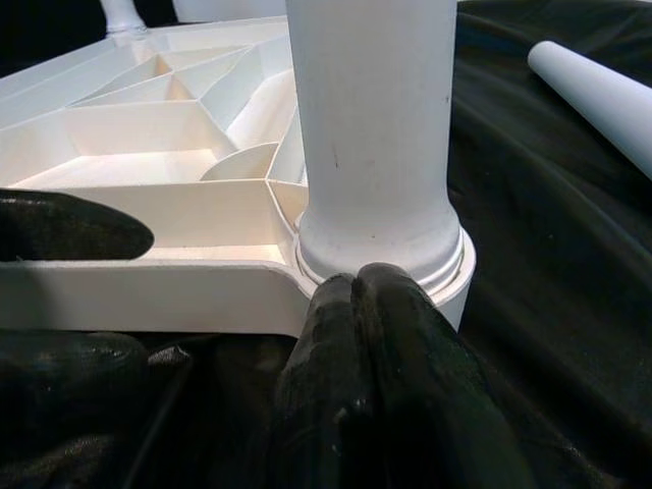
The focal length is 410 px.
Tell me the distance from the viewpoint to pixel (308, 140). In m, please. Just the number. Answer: 0.098
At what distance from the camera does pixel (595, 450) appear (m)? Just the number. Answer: 0.119
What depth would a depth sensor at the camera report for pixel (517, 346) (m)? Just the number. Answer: 0.143
